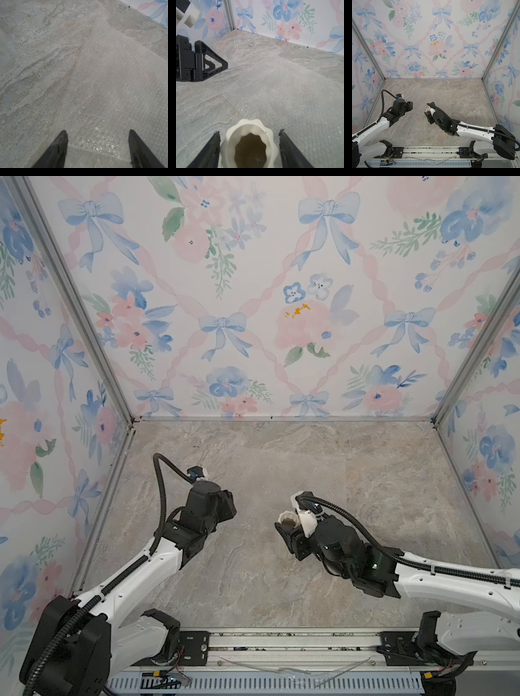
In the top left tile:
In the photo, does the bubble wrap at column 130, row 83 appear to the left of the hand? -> no
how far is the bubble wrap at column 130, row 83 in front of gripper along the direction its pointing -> 18.5 centimetres
